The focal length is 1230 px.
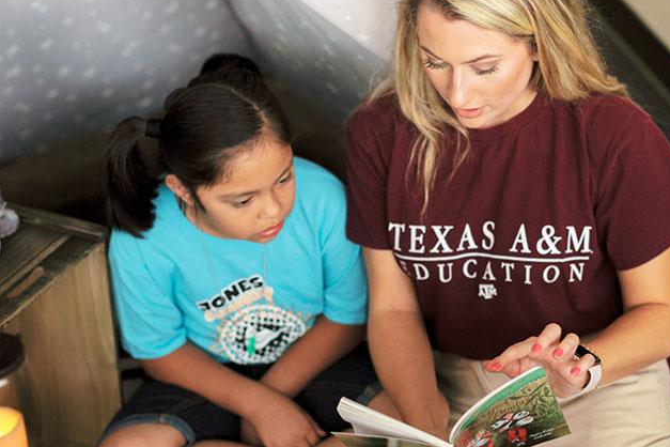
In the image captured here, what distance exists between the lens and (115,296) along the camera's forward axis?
60.8 inches

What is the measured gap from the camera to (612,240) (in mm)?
1341

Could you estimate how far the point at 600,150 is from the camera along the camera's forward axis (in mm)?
1308

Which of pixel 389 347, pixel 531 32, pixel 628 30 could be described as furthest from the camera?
pixel 628 30

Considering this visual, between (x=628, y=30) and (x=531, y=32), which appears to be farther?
(x=628, y=30)

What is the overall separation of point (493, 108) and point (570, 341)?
264 mm

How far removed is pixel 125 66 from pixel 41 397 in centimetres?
48

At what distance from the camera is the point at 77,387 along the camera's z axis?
1634mm

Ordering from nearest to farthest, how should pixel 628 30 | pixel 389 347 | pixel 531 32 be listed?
1. pixel 531 32
2. pixel 389 347
3. pixel 628 30

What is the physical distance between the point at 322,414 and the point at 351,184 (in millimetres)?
318

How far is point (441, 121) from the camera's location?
53.4 inches

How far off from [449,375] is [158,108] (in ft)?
2.15

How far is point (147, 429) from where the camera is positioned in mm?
1499

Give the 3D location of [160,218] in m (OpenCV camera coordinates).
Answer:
(-0.21, -0.01, 1.49)

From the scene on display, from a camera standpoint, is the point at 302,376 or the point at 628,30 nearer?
the point at 302,376

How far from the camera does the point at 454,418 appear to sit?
59.0 inches

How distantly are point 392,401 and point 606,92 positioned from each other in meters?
0.46

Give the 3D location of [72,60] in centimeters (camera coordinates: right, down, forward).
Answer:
(-36, -22, 168)

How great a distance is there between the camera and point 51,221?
1533 millimetres

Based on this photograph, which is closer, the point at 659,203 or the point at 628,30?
the point at 659,203

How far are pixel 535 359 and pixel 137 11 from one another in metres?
0.76

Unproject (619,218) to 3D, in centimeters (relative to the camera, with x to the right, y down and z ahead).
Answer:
(31, -1, 133)

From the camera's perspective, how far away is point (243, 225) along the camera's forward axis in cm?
140
